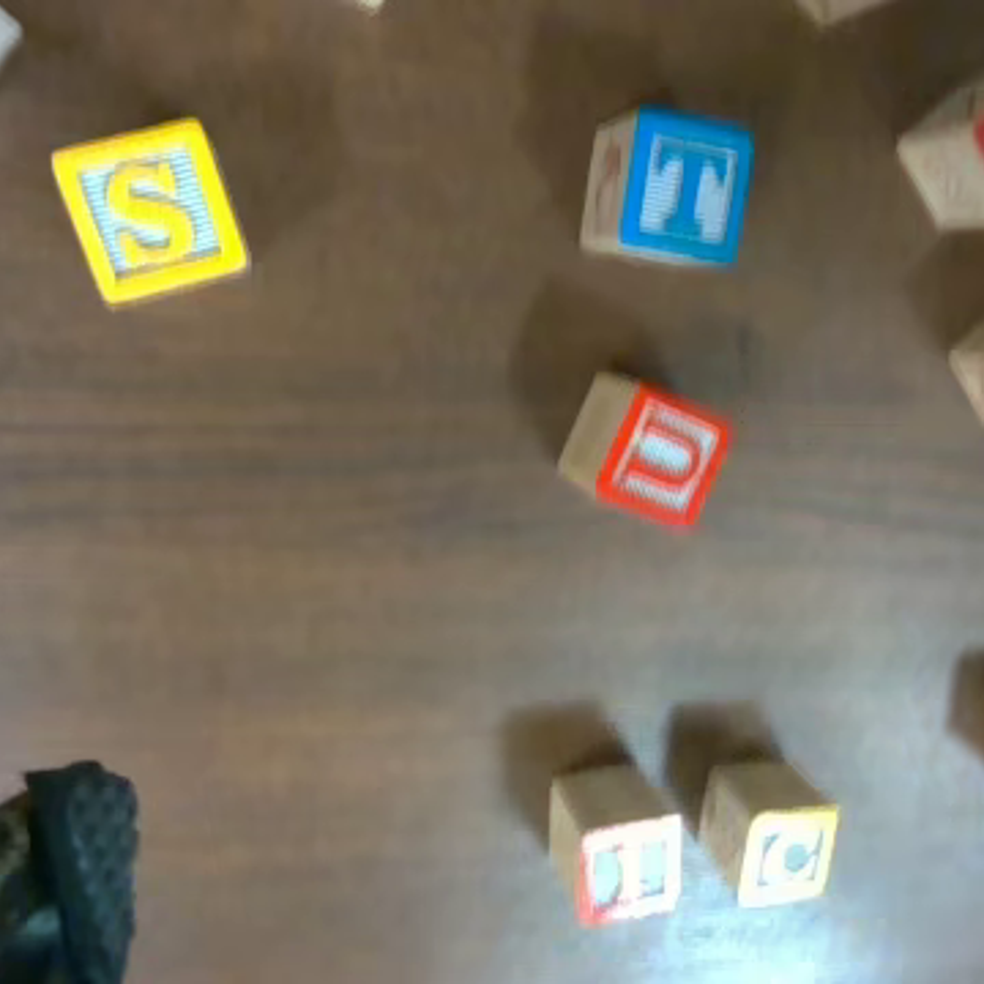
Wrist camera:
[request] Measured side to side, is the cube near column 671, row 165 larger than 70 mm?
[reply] No
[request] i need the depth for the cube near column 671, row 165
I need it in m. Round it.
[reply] 0.21
